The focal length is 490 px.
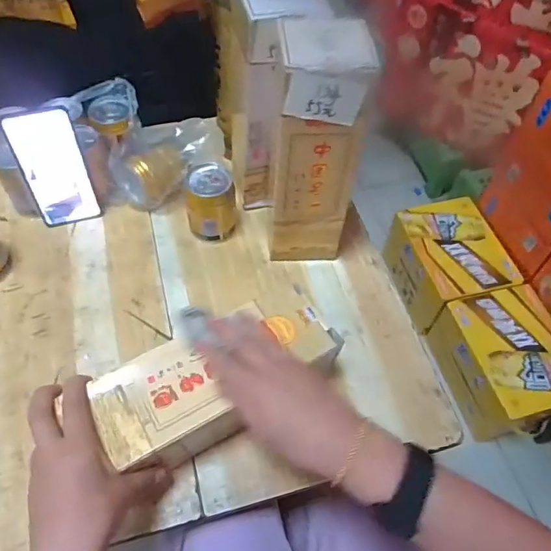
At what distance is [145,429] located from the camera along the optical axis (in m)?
0.442

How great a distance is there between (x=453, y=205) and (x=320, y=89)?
864 millimetres

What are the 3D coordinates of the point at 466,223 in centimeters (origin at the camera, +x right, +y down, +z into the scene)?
(46.7, -12.7, 120.6)

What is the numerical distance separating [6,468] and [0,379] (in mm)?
98

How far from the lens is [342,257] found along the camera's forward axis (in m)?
0.676

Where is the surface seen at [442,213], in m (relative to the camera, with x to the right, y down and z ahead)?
(0.418, -0.155, 1.230)

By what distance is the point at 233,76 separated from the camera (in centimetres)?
63.8

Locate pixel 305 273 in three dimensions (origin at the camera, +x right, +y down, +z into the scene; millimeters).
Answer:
(40, -3, 655)

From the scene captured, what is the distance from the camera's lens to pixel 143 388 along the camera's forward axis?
46.5cm

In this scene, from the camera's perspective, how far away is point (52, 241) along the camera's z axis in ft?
2.191

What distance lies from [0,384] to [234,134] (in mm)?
436

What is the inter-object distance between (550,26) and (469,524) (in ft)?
3.521

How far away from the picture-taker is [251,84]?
543 mm

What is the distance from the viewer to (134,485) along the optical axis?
1.378ft

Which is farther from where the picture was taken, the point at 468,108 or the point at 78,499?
the point at 468,108

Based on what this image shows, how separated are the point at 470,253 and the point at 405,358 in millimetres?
675

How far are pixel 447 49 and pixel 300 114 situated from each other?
3.107ft

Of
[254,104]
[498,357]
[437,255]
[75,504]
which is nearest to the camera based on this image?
[75,504]

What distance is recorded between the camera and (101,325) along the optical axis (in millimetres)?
596

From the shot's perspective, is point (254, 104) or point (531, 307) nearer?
point (254, 104)

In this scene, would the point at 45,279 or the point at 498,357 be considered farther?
the point at 498,357

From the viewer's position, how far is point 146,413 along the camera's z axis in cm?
45.1

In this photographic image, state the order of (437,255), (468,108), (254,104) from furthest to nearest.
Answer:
(468,108), (437,255), (254,104)
